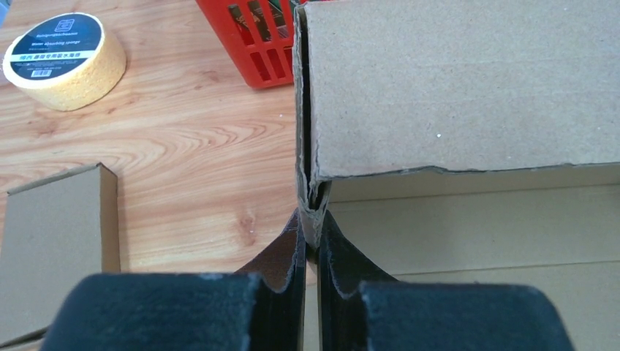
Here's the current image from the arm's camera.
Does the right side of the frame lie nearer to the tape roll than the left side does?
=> no
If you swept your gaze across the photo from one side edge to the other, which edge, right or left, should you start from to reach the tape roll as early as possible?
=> left
